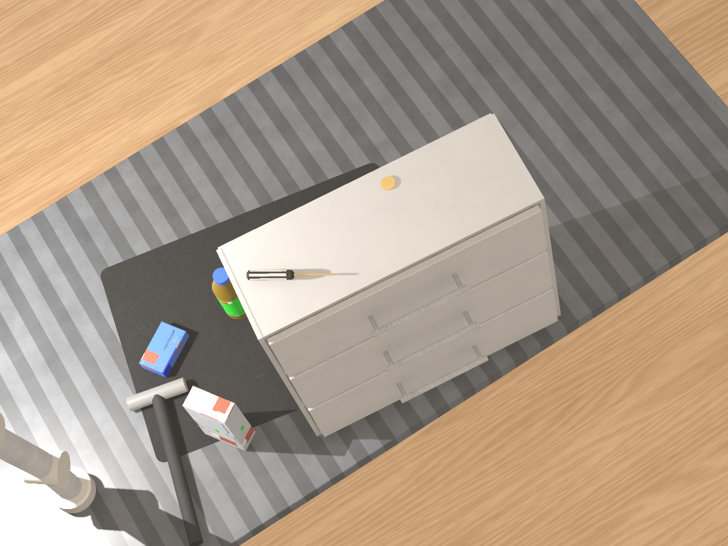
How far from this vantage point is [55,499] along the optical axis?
283.1 centimetres

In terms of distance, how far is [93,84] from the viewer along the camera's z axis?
4065mm

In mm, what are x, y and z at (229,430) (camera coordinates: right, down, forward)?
(-231, 272, 2741)

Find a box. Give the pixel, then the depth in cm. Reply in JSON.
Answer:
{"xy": [164, 349], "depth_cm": 292.8}

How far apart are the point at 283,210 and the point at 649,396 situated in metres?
0.98

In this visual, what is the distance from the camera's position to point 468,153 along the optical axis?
248.8 centimetres

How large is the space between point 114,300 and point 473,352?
70.6 centimetres

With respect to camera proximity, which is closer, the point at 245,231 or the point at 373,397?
the point at 373,397

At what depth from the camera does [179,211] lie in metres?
3.07

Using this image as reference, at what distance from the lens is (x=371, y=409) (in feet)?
9.22

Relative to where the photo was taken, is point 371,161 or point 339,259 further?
point 371,161

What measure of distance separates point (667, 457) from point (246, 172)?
1113 millimetres

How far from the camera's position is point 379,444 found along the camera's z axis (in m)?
2.81

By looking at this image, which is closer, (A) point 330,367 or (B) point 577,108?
(A) point 330,367

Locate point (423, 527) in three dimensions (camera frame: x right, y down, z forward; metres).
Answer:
(0.129, 0.552, 3.444)

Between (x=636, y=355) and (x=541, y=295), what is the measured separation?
0.88 meters

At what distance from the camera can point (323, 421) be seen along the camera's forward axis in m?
2.76

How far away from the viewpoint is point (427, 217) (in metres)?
2.46
